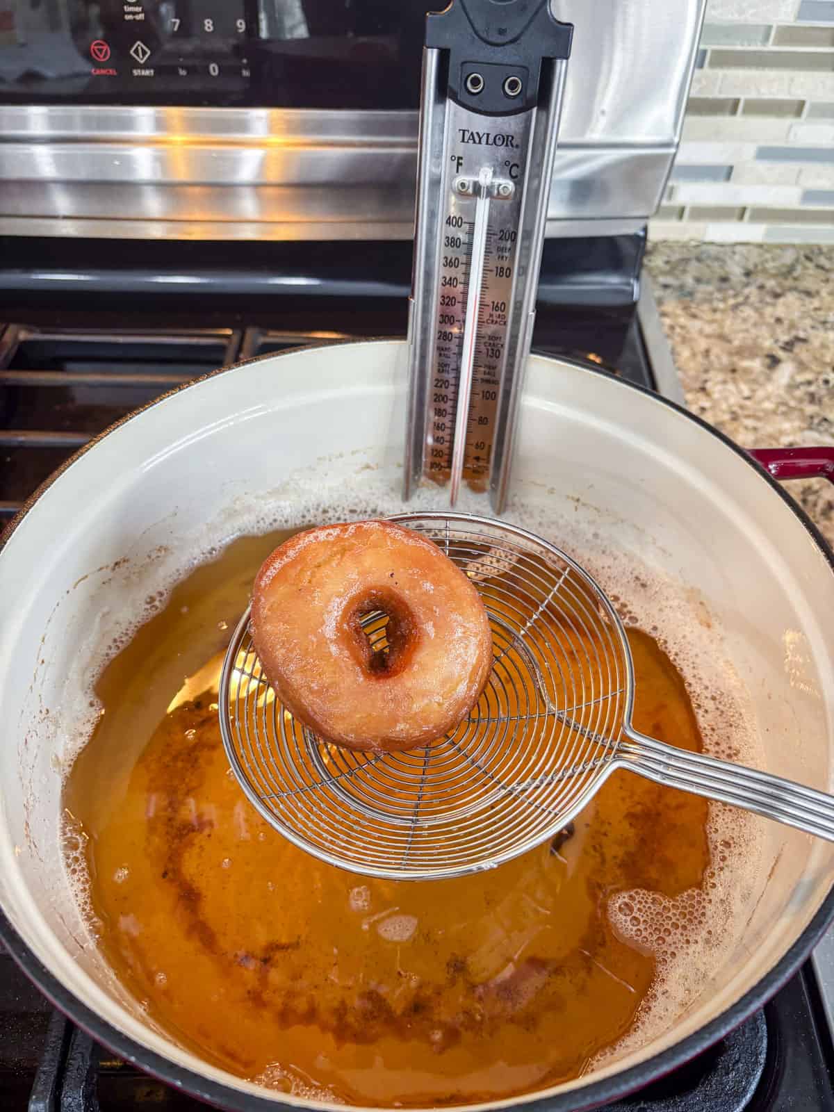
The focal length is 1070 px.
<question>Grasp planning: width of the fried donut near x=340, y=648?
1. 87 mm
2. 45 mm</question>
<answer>1. 87 mm</answer>
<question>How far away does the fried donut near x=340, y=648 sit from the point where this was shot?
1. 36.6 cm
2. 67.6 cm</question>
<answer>1. 36.6 cm</answer>
